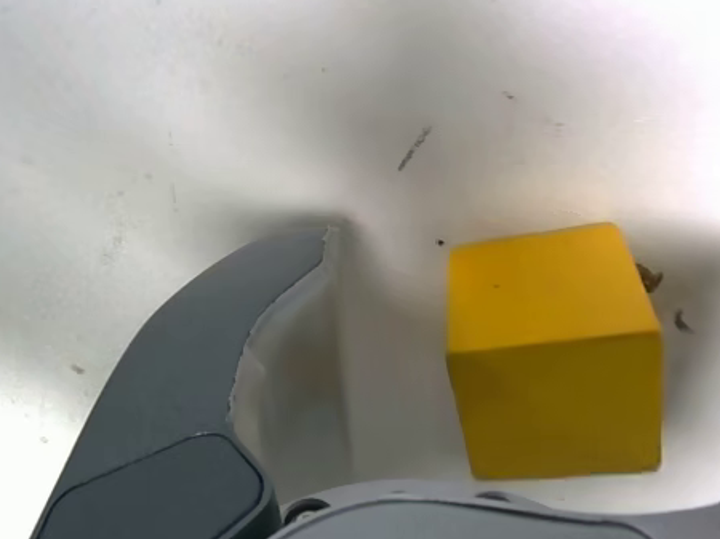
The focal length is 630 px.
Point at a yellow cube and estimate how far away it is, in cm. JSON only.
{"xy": [552, 323], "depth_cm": 12.1}
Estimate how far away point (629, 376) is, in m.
0.12
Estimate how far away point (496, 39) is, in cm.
12.5
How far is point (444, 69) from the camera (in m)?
0.13
